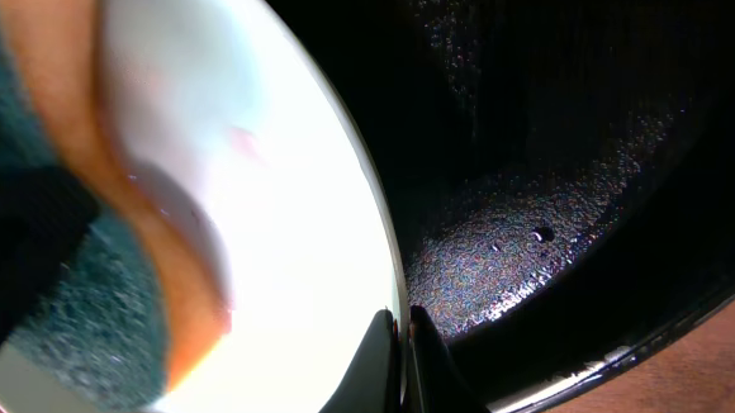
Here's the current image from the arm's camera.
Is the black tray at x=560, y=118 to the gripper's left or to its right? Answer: It's right for the black tray at x=560, y=118.
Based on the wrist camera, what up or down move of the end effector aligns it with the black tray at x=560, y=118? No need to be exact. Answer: You need 2 inches up.
